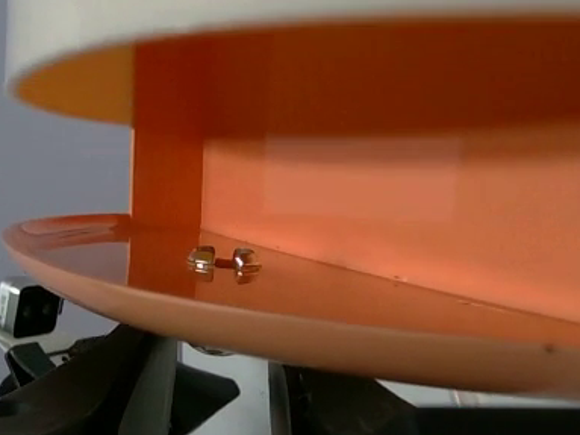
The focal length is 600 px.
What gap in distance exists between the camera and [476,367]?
6.6 cm

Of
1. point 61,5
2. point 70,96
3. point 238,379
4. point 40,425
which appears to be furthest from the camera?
point 238,379

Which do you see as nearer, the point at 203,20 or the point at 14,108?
the point at 203,20

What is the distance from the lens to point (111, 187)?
81.5 centimetres

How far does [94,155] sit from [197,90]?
63.9 centimetres

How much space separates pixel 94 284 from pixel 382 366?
0.041m

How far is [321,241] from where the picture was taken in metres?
0.158

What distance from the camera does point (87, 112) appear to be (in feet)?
0.601

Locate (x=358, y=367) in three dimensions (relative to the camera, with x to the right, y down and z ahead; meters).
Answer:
(0.008, 0.017, 0.068)

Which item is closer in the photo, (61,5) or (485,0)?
(485,0)

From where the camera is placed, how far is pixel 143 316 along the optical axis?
7.5cm

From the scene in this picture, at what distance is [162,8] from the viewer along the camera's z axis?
68 mm

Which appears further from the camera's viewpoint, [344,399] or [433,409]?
[344,399]

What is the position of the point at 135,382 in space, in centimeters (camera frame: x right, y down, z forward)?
(-2.3, 2.4, 8.6)

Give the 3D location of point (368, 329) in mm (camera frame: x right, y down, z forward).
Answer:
(9, 13, 68)

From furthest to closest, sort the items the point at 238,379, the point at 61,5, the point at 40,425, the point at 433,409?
the point at 238,379, the point at 61,5, the point at 40,425, the point at 433,409

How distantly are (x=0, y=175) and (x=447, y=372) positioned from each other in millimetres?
789

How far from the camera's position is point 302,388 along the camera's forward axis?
85 mm

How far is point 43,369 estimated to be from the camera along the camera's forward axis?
0.374 metres

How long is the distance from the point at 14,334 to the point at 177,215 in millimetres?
268

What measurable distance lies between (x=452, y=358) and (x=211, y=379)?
1.268 feet

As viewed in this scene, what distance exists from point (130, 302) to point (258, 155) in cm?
11.3

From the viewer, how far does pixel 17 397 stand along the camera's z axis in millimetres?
78
